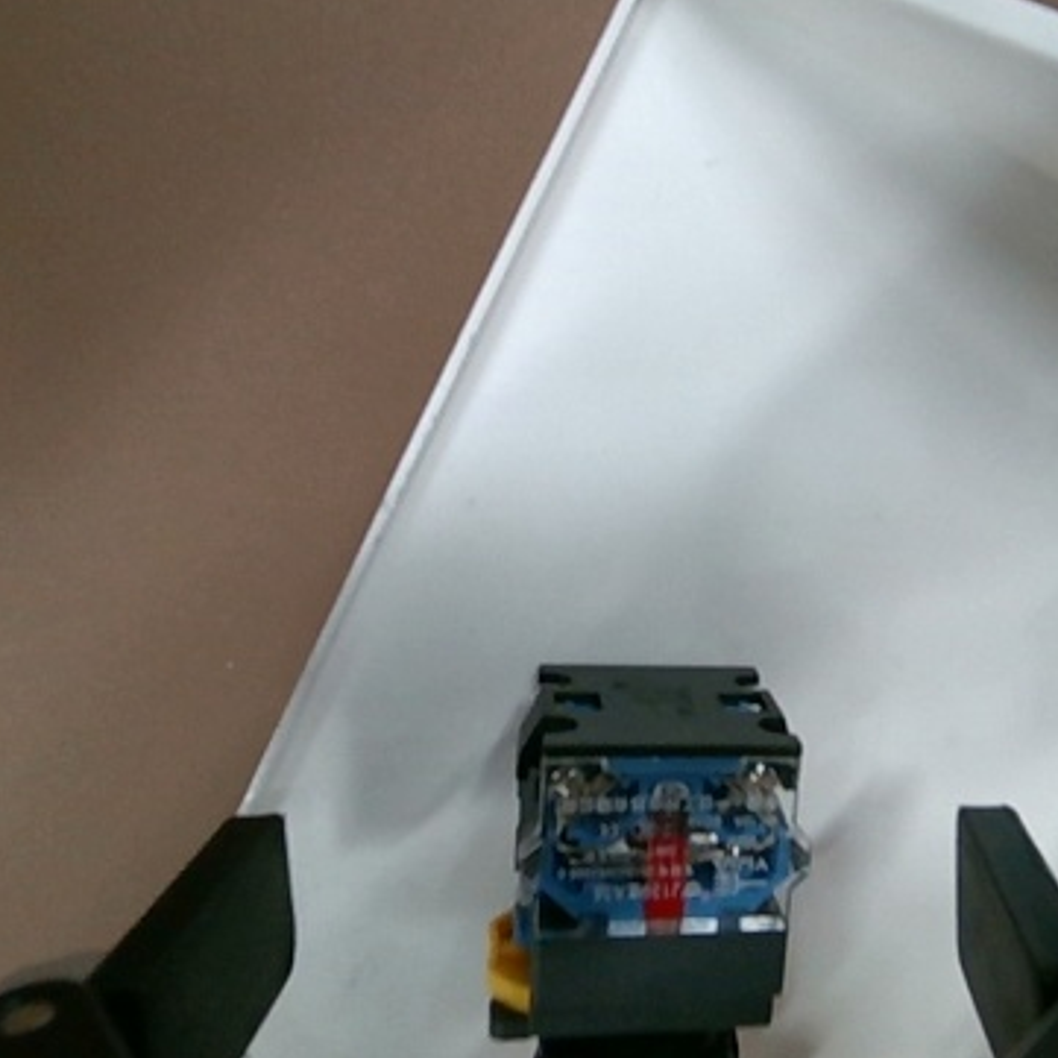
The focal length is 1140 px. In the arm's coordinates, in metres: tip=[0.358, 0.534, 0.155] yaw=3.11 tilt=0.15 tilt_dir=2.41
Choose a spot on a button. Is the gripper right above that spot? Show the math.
Button: at (655, 857)
Where the gripper would land: (623, 830)
Gap right in the picture ≈ 0.003 m
Gap up in the picture ≈ 0.011 m (as if seen from straight overhead; perspective puts the point's pixel below the landing spot)
Picture right, in the arm's axes = (cos(yaw), sin(yaw)) = (cos(3.11), sin(3.11)) = (-1.000, 0.032)
Picture up, in the arm's axes = (-sin(yaw), cos(yaw)) = (-0.032, -1.000)
Move = gap right × picture right + gap up × picture up = 0.003 × (-1.000, 0.032) + 0.011 × (-0.032, -1.000) = (-0.003, -0.011) m
Goal = tip + move = (0.358, 0.534) + (-0.003, -0.011) = (0.355, 0.523) m
Length of the move = √((-0.003)² + (-0.011)²) = 0.011 m
Lined up (within 0.02 m)? 0.011 < 0.02, so yes
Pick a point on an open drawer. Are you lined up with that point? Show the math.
Open drawer: at (986, 444)
Where the gripper would land: (623, 830)
Gap right in the picture ≈ 0.055 m
Gap up in the picture ≈ 0.053 m
Picture right, in the arm's axes = (cos(yaw), sin(yaw)) = (cos(3.11), sin(3.11)) = (-1.000, 0.032)
Picture up, in the arm's axes = (-sin(yaw), cos(yaw)) = (-0.032, -1.000)
Move = gap right × picture right + gap up × picture up = 0.055 × (-1.000, 0.032) + 0.053 × (-0.032, -1.000) = (-0.057, -0.051) m
Goal = tip + move = (0.358, 0.534) + (-0.057, -0.051) = (0.301, 0.483) m
Length of the move = √((-0.057)² + (-0.051)²) = 0.076 m
Lined up (within 0.02 m)? 0.076 ≥ 0.02, so no
